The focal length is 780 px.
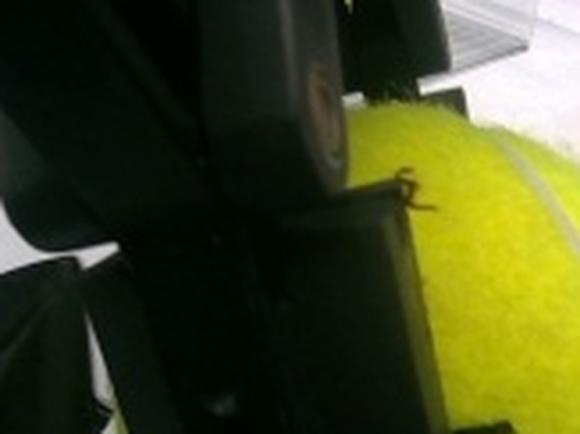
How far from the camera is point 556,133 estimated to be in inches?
12.38

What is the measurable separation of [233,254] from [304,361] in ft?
0.03

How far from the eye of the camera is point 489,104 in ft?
1.11

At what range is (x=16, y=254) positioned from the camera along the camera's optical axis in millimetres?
250

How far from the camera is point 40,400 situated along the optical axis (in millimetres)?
84

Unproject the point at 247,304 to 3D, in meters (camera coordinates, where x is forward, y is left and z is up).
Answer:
(0.052, 0.003, -0.006)

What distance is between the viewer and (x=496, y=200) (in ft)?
0.24

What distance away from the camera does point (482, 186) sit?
7.4 cm

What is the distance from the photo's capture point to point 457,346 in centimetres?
6.9

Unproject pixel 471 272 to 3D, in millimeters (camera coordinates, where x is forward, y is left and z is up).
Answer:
(67, -16, -5)

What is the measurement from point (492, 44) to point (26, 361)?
33.8cm

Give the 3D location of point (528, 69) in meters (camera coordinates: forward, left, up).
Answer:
(0.371, -0.114, 0.070)

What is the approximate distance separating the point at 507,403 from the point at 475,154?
25 millimetres

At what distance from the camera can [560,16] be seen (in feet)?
1.41

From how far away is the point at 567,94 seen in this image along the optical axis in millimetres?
345
